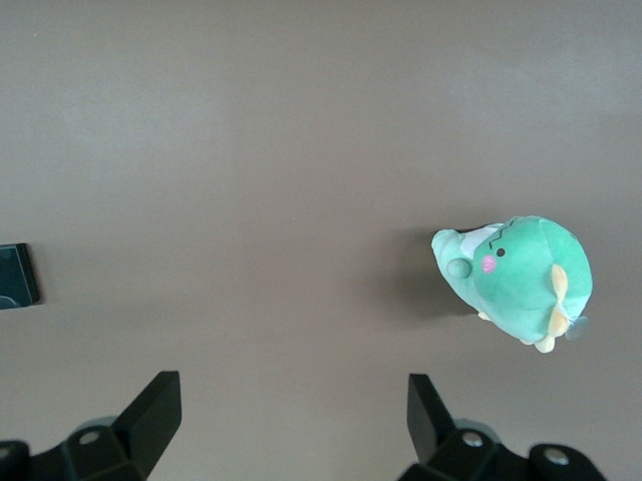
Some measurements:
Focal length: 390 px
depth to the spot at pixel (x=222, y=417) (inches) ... 23
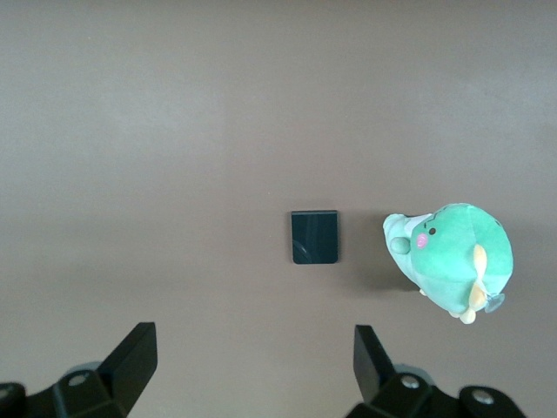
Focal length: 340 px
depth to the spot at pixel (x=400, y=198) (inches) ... 20
